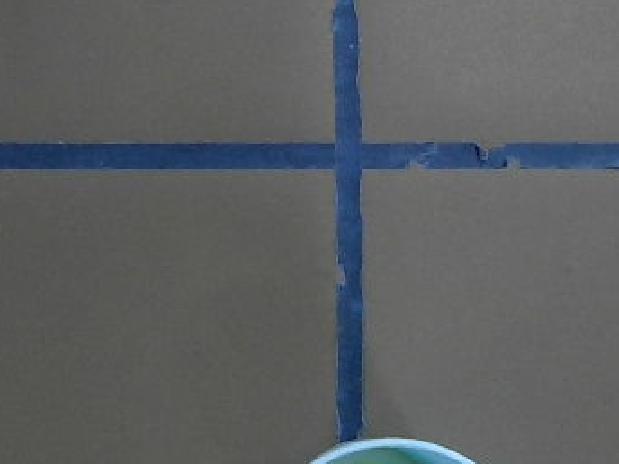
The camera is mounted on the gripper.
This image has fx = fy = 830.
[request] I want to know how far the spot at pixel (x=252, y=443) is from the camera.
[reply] approx. 29.2 cm
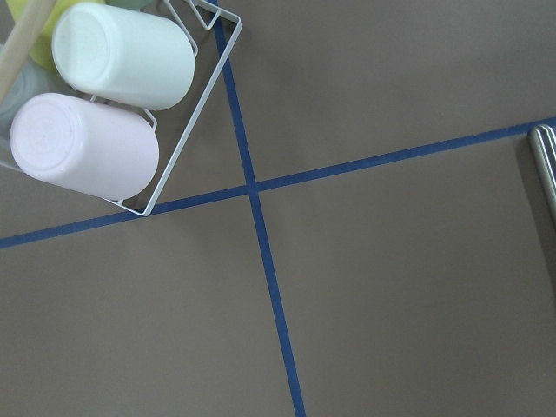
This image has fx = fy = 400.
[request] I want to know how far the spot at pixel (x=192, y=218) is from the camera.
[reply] approx. 41.4 cm
